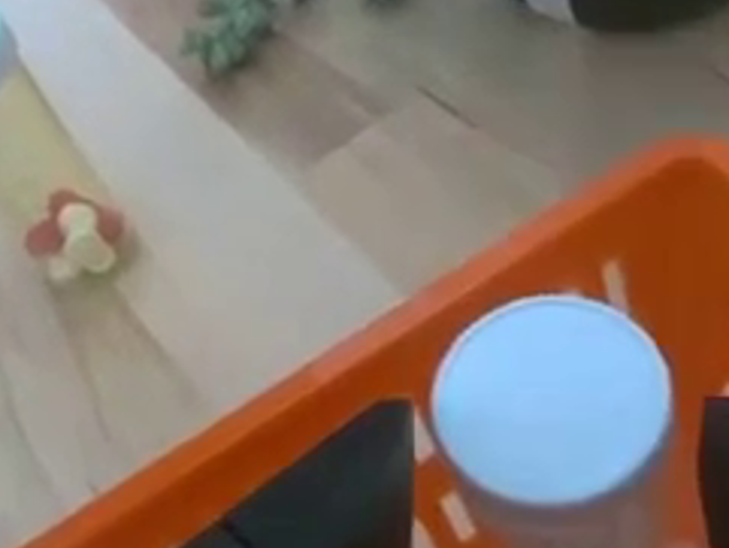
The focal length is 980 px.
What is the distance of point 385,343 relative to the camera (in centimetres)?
12.4

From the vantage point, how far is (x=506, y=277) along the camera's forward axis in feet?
0.418

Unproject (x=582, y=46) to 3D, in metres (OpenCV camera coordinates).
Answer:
(0.052, -0.054, 0.228)

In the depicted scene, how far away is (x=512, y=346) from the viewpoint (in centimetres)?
11.2

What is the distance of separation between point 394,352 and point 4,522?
0.342 ft

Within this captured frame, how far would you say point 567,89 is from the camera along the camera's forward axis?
0.221m

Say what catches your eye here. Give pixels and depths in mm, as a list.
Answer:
- white-capped pill bottle (552, 428): 104 mm

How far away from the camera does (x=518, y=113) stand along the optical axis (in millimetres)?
220

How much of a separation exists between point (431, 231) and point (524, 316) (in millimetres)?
94

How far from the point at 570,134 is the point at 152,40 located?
0.393 feet

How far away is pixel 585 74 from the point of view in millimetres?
222

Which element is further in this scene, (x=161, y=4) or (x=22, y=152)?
(x=161, y=4)

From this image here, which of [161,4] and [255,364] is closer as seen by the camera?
[255,364]

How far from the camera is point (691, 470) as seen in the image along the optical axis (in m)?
0.159

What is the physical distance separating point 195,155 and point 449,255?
7.2 cm

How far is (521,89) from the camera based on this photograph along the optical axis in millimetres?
225

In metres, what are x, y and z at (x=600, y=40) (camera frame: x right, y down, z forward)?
(0.056, -0.055, 0.227)

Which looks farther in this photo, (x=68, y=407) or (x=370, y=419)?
(x=68, y=407)
